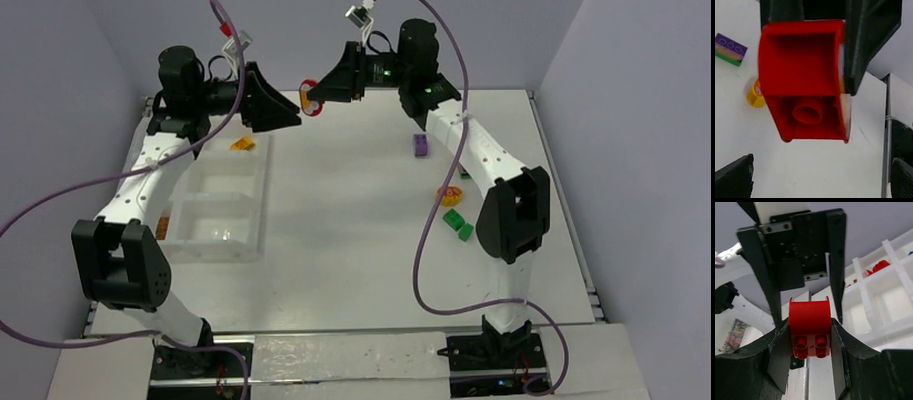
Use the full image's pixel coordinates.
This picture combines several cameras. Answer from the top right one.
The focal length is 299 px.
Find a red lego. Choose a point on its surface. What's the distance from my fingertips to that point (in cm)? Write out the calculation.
Where the fingertips would meet: pixel (820, 162), depth: about 14.9 cm
Red lego: pixel (807, 82), depth: about 11.4 cm
Ahead = object depth - fingertip depth = 11.4 - 14.9 = -3.5 cm
Right of the fingertips: about -0.3 cm
Down from the fingertips: about -3.4 cm
Total distance = sqrt(ahead^2 + right^2 + down^2) = sqrt((-3.5)^2 + (-0.3)^2 + (-3.4)^2) = 4.9 cm
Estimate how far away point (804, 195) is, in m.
0.53
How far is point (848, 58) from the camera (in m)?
0.12
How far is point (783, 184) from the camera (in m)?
0.52
